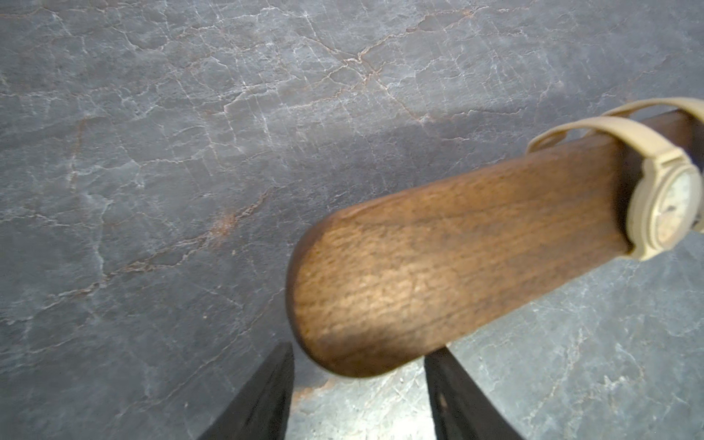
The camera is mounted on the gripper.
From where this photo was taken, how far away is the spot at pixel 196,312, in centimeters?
13.4

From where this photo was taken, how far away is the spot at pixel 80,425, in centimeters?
11.5

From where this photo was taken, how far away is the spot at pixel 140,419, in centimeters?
12.0

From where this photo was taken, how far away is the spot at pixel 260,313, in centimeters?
14.0

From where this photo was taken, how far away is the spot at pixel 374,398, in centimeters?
14.1

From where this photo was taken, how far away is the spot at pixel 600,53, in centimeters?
25.3

